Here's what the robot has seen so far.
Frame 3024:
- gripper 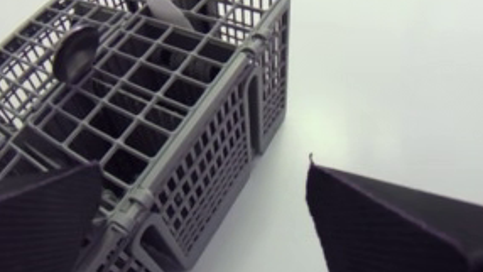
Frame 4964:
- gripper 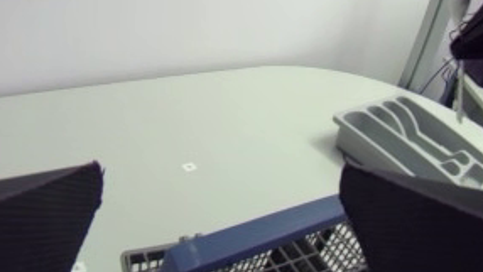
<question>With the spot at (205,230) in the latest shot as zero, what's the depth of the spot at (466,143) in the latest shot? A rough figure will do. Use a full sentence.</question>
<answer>The spot at (466,143) in the latest shot is more remote from the camera than the spot at (205,230) in the latest shot by 11 inches.</answer>
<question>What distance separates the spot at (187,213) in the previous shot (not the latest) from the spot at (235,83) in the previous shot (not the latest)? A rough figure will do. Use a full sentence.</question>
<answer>The real-world distance between the spot at (187,213) in the previous shot (not the latest) and the spot at (235,83) in the previous shot (not the latest) is approximately 3 inches.</answer>
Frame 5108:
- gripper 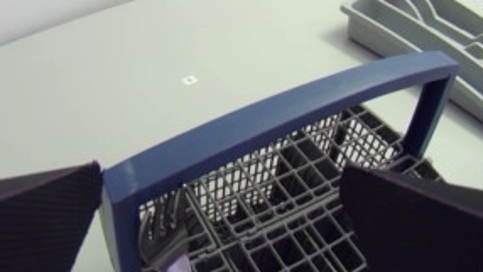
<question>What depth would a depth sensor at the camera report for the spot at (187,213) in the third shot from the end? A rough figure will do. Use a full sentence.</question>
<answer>In camera coordinates, the spot at (187,213) in the third shot from the end has a depth of 8 inches.</answer>
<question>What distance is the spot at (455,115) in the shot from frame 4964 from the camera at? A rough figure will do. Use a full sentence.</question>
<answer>The depth at the spot at (455,115) in the shot from frame 4964 is 38 inches.</answer>
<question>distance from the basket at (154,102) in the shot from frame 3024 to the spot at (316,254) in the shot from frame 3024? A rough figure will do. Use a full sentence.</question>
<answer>The distance separating the basket at (154,102) in the shot from frame 3024 and the spot at (316,254) in the shot from frame 3024 is roughly 6 inches.</answer>
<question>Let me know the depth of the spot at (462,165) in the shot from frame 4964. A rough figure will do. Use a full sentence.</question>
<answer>The distance from the camera to the spot at (462,165) in the shot from frame 4964 is 25 inches.</answer>
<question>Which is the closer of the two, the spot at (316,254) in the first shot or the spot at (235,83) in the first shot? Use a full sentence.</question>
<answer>Comparing the spot at (316,254) in the first shot and the spot at (235,83) in the first shot, the smaller distance from the camera belongs to the spot at (235,83) in the first shot.</answer>
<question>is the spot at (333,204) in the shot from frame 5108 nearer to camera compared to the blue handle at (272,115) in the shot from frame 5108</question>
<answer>no</answer>
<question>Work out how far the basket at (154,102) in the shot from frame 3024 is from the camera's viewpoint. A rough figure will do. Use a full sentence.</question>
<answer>The basket at (154,102) in the shot from frame 3024 lies at roughly 7 inches from the camera.</answer>
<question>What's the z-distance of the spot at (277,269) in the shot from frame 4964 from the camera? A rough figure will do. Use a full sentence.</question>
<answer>From the lens, the spot at (277,269) in the shot from frame 4964 is about 11 inches away.</answer>
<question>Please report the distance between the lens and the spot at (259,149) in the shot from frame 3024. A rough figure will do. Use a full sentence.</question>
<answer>From where the picture was taken, the spot at (259,149) in the shot from frame 3024 is about 11 inches away.</answer>
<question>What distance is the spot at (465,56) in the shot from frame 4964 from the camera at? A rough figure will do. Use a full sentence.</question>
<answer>The camera is separated from the spot at (465,56) in the shot from frame 4964 by 10 inches.</answer>
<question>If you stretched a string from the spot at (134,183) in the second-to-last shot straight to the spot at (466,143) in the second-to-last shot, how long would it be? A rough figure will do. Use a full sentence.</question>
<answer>The real-world distance between the spot at (134,183) in the second-to-last shot and the spot at (466,143) in the second-to-last shot is approximately 26 inches.</answer>
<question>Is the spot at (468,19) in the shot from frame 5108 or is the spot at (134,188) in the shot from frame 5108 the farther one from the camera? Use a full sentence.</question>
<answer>Ranking the spot at (468,19) in the shot from frame 5108 and the spot at (134,188) in the shot from frame 5108 by depth, the farther comes out as the spot at (468,19) in the shot from frame 5108.</answer>
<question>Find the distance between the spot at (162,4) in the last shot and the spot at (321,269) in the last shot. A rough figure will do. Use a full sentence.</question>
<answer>The spot at (162,4) in the last shot and the spot at (321,269) in the last shot are 22 inches apart.</answer>
